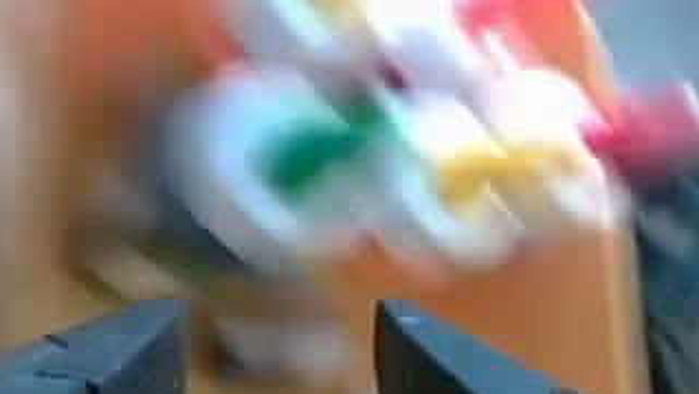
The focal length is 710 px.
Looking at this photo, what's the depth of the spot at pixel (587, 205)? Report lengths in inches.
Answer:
Around 5.7 inches.
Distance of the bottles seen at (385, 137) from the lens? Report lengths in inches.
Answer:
It's 4.7 inches away.
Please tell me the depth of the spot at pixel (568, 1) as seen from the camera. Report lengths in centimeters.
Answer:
18.5 centimeters or so.
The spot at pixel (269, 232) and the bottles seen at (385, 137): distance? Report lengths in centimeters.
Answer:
I get 2.5 centimeters.
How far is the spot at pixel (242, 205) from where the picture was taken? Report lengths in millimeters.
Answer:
112 millimeters, roughly.
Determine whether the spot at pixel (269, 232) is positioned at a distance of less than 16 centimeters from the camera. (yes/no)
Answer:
Yes
